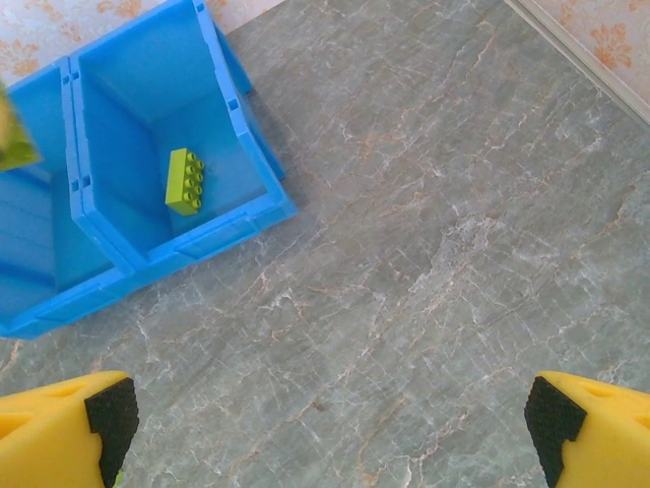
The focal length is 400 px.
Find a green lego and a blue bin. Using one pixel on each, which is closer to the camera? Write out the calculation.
Green lego: at (184, 177), depth ~ 41.0 cm
Blue bin: at (160, 85), depth ~ 46.5 cm
Compare the depths: 41.0 < 46.5
Closer to the camera: green lego
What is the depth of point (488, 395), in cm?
30.0
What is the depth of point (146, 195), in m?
0.406
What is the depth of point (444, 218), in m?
0.359
